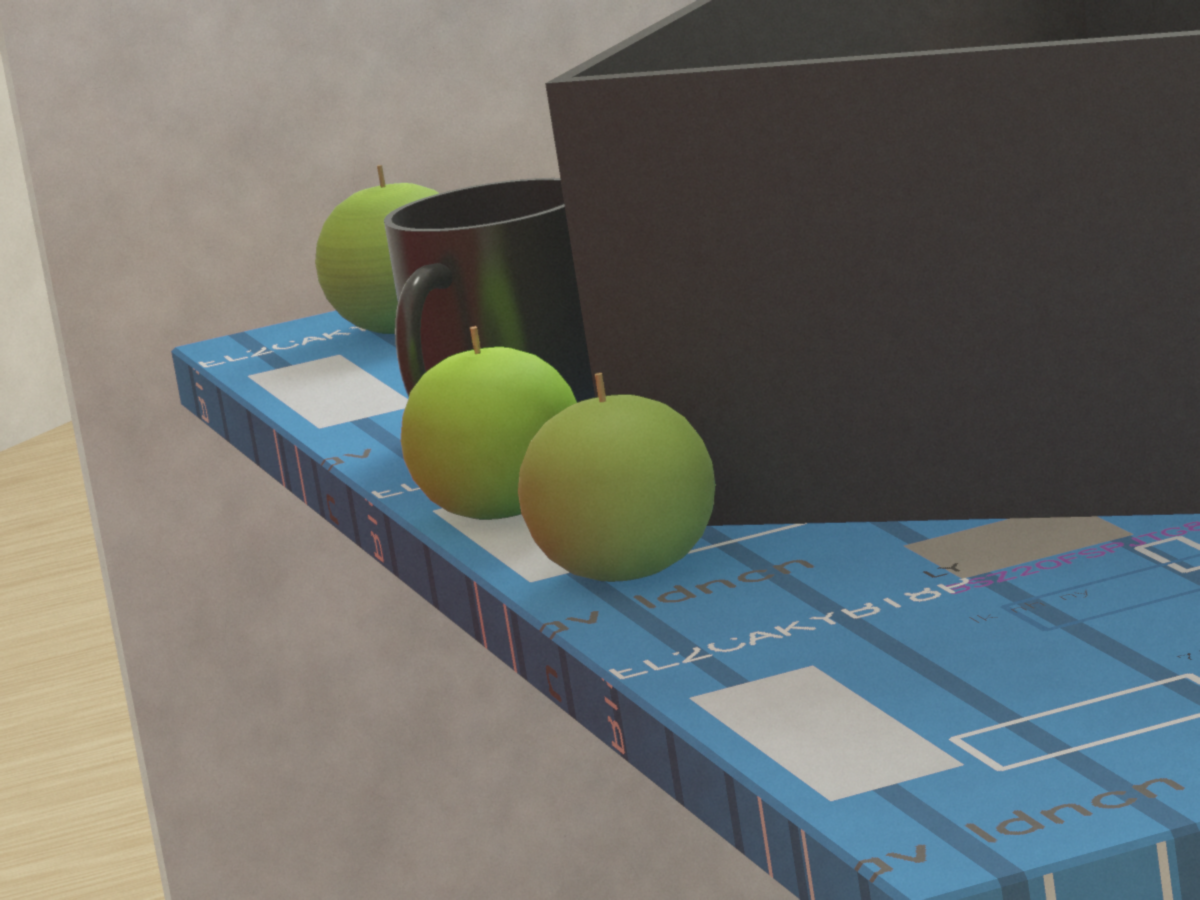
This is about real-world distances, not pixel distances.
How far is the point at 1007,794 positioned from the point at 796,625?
198 millimetres

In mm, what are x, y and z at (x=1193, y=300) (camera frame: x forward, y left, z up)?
(1455, -205, 52)

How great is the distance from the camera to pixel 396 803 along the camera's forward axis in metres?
2.31

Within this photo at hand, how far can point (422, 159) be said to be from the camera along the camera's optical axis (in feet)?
7.36

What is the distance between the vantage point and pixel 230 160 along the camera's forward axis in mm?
2207

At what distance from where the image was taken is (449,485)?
1.58 m

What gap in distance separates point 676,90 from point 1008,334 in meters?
0.15

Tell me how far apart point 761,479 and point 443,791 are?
0.81 metres

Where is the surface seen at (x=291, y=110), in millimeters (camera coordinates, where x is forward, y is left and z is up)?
(2213, 162, 178)

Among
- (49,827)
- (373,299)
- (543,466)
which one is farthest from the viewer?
(49,827)

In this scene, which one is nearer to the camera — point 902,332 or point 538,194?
point 902,332

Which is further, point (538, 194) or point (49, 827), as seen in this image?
point (49, 827)

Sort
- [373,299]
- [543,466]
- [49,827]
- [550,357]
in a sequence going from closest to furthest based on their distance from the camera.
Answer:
[543,466] → [550,357] → [373,299] → [49,827]

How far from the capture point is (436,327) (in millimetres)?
1685

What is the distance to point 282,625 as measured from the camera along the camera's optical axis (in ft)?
7.44

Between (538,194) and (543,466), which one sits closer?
(543,466)

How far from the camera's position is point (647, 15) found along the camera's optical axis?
2267 millimetres

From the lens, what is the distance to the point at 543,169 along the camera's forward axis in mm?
2265

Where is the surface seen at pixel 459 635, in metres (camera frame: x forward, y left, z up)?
(2.303, 0.077, -0.101)

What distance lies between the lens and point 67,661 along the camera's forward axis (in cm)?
421.9

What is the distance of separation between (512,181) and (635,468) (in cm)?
29.8

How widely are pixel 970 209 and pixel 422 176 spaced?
80.0 centimetres

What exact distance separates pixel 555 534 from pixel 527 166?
799 mm
